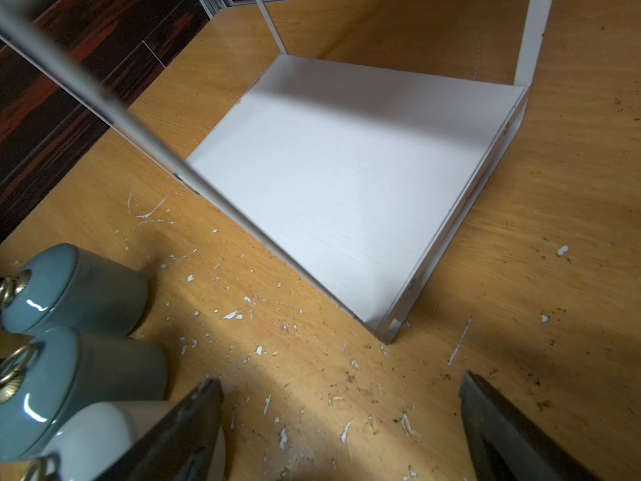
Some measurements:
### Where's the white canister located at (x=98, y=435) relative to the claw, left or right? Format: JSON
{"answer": "left"}

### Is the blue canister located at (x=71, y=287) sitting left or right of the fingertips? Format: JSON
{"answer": "left"}

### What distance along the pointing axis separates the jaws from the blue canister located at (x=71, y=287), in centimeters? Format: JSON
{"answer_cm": 11.9}

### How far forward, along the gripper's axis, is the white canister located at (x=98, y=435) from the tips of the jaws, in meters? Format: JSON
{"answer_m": 0.017}

